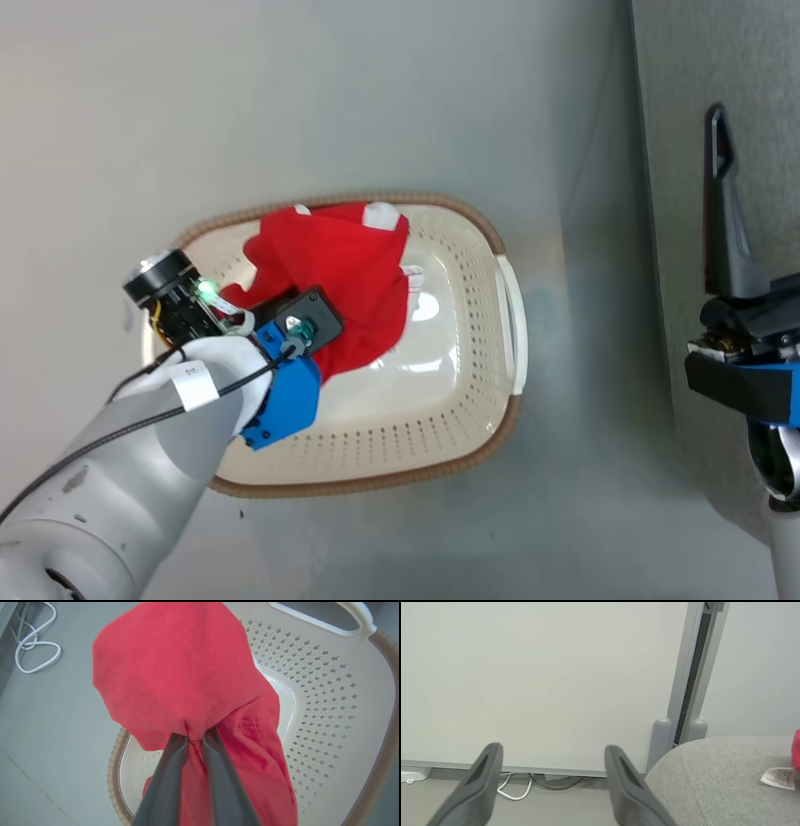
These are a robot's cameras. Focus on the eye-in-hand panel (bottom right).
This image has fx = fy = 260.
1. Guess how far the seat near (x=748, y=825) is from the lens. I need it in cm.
20.8 cm
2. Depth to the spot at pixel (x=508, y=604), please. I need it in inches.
20.6 in
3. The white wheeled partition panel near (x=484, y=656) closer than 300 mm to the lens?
no
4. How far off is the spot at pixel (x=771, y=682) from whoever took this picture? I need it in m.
0.613 m
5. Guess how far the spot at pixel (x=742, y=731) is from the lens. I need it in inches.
26.2 in
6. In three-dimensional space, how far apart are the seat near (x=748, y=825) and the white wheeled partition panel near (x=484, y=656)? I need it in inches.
22.1 in
